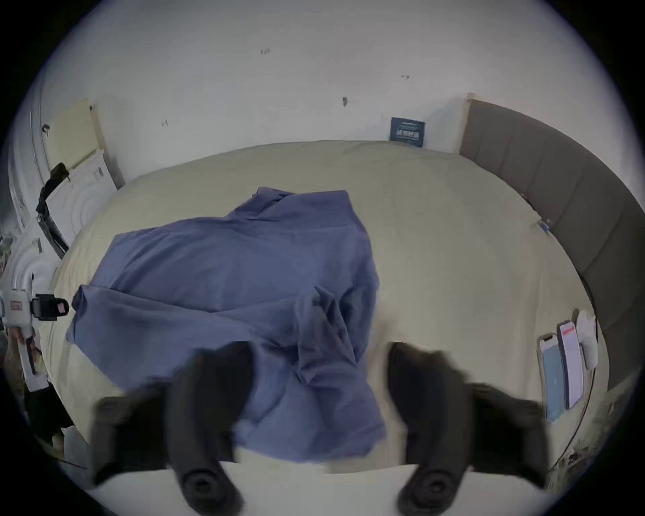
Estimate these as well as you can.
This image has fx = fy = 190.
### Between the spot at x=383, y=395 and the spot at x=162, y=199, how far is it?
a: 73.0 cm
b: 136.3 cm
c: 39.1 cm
a

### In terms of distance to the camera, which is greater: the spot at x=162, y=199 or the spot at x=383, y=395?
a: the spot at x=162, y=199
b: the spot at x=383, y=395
a

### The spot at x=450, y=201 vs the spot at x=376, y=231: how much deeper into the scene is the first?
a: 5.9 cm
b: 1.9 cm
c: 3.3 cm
a

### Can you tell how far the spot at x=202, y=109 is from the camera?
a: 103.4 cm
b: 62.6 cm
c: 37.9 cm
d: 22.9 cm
b

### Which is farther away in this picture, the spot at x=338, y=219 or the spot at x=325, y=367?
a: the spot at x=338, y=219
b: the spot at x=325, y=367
a

